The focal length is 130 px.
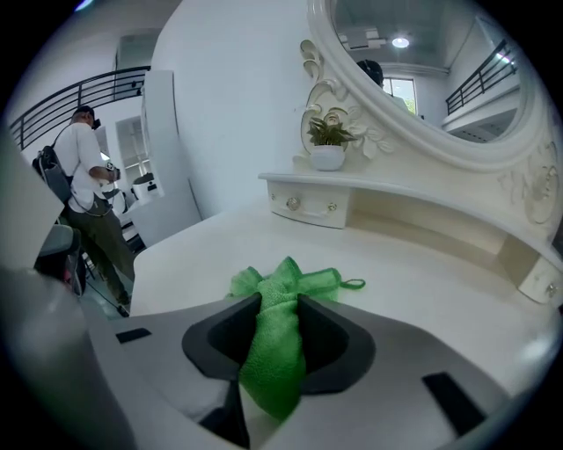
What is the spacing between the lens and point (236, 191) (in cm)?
62.9

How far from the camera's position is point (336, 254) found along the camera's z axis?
17.3 centimetres

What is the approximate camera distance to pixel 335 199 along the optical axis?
7.94 inches

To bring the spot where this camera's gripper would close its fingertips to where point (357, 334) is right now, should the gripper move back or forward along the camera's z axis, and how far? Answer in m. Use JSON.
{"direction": "back", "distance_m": 0.059}

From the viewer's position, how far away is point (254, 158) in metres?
0.464

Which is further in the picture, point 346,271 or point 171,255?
point 171,255

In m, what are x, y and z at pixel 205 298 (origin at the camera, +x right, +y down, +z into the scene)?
(-0.086, 0.079, 0.127)

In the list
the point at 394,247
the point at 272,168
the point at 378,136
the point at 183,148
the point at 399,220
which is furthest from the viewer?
the point at 183,148

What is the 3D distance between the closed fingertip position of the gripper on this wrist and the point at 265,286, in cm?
0.8

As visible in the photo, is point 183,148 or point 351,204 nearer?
point 351,204

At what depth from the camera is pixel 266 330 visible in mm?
85

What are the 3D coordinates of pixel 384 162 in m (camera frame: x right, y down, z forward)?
(0.206, -0.132, 0.210)

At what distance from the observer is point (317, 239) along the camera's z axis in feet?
0.682

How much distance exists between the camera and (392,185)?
0.451 feet

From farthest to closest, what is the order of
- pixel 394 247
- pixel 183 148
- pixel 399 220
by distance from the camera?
pixel 183 148 > pixel 399 220 > pixel 394 247

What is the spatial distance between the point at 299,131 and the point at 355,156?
18.0cm

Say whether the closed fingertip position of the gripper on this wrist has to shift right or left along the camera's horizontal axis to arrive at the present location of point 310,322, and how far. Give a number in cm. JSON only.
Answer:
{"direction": "right", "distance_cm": 2.7}

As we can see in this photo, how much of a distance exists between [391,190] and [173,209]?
1.418 m

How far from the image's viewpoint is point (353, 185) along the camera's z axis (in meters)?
0.167

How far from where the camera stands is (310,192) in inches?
8.51

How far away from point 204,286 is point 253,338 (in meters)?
0.094

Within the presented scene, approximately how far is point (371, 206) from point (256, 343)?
315 millimetres

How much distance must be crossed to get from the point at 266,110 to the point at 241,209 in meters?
0.329

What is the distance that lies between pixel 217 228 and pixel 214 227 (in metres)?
0.012

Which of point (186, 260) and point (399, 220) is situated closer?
point (186, 260)

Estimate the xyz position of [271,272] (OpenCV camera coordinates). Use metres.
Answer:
(-0.013, 0.054, 0.158)

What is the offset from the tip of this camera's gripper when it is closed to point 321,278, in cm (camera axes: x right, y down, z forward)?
(4.4, -0.7, 0.9)
